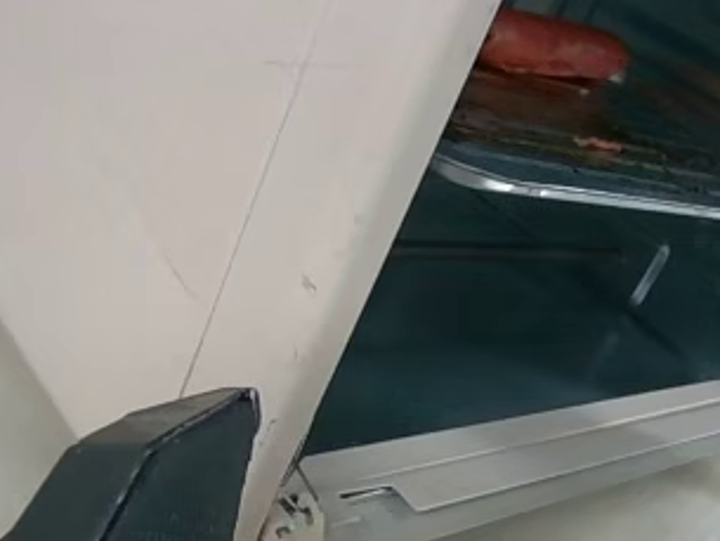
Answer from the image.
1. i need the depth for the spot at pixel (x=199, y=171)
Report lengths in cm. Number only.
17.2
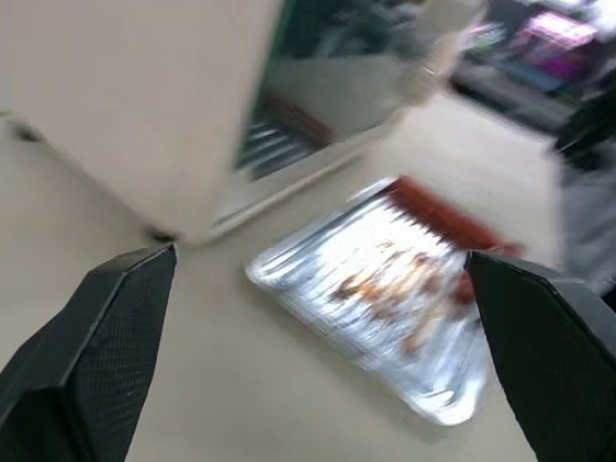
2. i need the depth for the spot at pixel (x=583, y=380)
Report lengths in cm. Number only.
6.6
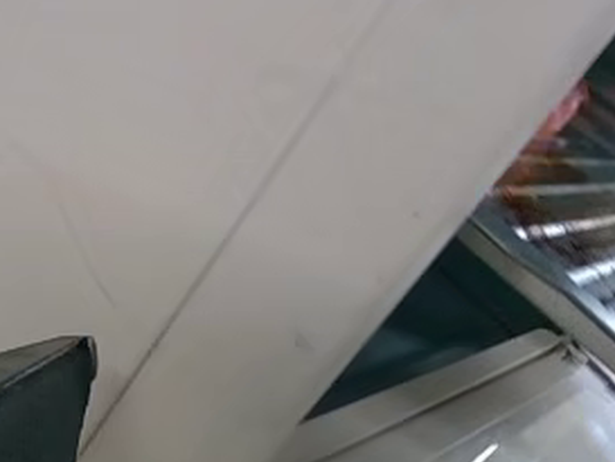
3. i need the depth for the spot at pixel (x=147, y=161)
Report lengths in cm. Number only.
11.4
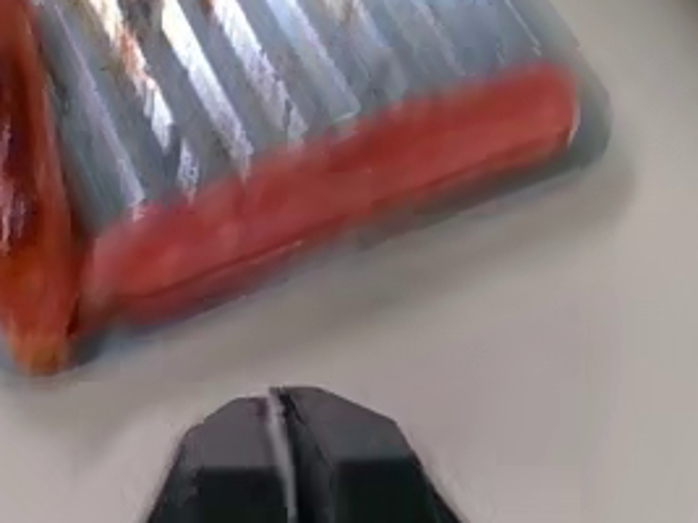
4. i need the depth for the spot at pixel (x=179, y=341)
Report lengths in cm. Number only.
24.0
